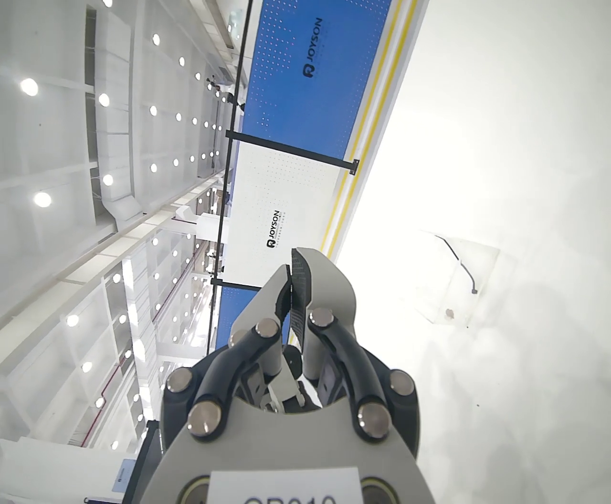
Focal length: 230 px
Not the pixel distance, the real one: how far is the surface at <185, 325> from the sheet near <482, 266>? -> Straight line: 719 centimetres.
Which has the lower depth value, the surface at <71, 236> or the sheet near <482, 266>? -> The closer one is the sheet near <482, 266>.
Give the depth of the surface at <279, 175> relative to the camera. -> Estimated at 187 centimetres.
How far from the camera would you say the surface at <468, 386> is? -> I'd say 24 centimetres.
